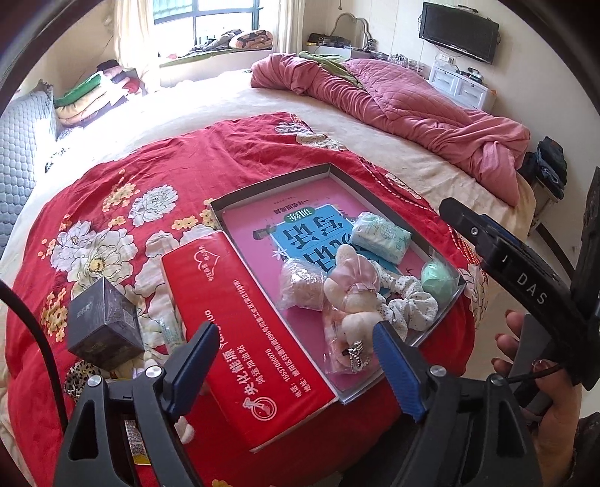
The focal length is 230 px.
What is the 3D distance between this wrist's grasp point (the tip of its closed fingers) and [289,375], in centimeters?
4.0

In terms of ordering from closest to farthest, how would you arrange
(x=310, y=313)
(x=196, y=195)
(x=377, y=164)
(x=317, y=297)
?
1. (x=317, y=297)
2. (x=310, y=313)
3. (x=196, y=195)
4. (x=377, y=164)

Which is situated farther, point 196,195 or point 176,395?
point 196,195

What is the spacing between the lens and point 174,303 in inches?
6.36

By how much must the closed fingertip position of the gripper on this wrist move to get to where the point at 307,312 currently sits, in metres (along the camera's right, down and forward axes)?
(0.011, 0.020, 0.116)

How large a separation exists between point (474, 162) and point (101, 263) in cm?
90.0

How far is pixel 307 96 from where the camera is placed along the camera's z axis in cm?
78.5

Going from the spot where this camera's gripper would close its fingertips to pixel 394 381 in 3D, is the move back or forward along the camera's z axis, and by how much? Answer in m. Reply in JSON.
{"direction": "back", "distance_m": 0.051}

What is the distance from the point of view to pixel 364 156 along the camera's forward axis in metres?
0.478

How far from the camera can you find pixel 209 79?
115.7cm

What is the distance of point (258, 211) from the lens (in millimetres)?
333

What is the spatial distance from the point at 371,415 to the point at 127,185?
58.8 cm

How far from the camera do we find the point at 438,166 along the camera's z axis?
489mm

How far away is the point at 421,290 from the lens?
245 mm

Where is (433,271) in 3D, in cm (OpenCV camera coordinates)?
(16.0, 1.1, 23.9)

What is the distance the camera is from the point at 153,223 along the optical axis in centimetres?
32.1

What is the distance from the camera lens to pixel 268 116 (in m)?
0.573

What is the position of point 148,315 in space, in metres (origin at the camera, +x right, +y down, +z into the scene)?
(-0.182, 0.064, 0.233)

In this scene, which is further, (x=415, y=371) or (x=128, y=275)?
(x=128, y=275)

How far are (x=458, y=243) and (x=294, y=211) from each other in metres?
0.280

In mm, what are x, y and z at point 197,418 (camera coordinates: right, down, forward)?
(-99, 155, 174)

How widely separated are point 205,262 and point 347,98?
2.560 ft

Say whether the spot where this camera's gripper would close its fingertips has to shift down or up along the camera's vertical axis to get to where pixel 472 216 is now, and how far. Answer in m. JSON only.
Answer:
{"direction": "up", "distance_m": 0.065}

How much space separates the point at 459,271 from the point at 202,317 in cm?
34.0

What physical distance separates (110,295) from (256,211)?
0.234m

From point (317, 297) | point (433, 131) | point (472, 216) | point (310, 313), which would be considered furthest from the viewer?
point (433, 131)

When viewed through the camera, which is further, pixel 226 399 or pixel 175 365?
pixel 226 399
